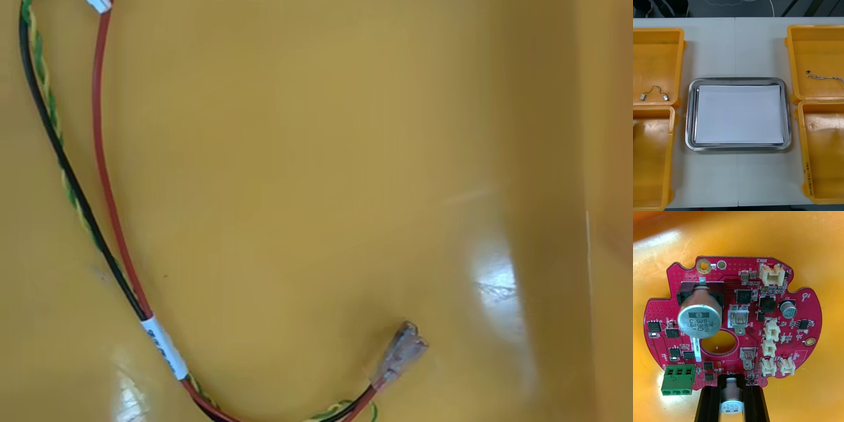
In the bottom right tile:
How far from pixel (730, 365) is the round red circuit board at pixel (736, 323)? 31 mm
Pixel (818, 408) is how far from the camera? 151 mm
Distance between pixel (721, 338) and pixel (690, 341) please 17 mm
Please report the distance between the lens and pixel (690, 341). 92 mm
What's the distance from my viewpoint to the round red circuit board at pixel (736, 323)? 89 mm
How far is pixel (669, 304) away from pixel (832, 234)? 91 mm
Checking: how far is pixel (641, 336) from my camera right now? 95 mm
